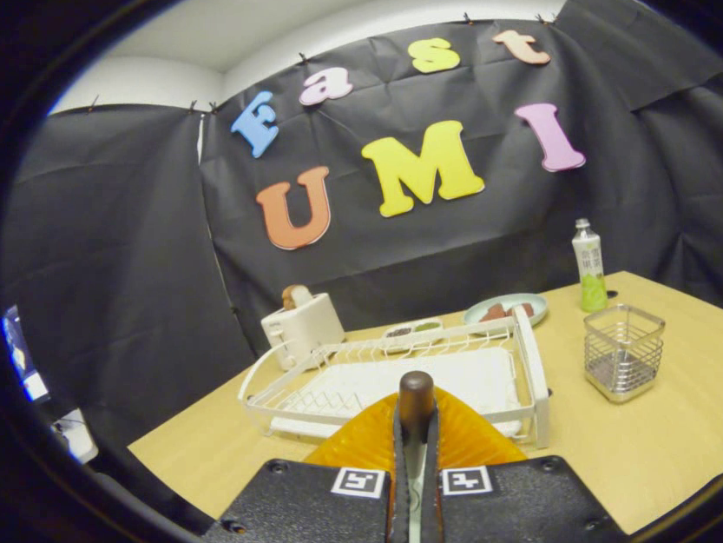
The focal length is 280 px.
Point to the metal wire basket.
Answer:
(623,354)

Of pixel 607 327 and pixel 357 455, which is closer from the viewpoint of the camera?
pixel 357 455

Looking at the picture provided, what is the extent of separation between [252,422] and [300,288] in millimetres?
412

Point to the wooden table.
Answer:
(686, 447)

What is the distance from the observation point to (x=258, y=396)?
0.382 meters

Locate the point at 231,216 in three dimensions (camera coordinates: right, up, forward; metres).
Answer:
(-0.559, 0.261, 1.068)

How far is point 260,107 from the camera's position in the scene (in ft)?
3.239

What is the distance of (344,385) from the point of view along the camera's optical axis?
0.474 meters

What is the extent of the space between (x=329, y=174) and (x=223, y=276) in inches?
25.68

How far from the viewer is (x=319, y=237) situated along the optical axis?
3.137ft

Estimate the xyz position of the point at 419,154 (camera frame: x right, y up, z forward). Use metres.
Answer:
(0.170, 0.436, 0.816)

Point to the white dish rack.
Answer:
(538,378)

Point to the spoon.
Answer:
(416,392)

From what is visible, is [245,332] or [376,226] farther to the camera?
[245,332]

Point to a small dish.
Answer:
(412, 330)

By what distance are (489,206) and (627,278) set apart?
50.4cm

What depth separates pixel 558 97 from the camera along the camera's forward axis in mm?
604

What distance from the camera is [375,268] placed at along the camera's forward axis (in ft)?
2.965

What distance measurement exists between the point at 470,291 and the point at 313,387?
0.570 metres

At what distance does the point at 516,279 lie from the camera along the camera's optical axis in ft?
2.493

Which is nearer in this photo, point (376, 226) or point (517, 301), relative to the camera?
point (517, 301)

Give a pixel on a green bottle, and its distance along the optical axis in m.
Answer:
(591,268), 0.412 m

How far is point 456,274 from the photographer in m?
0.821
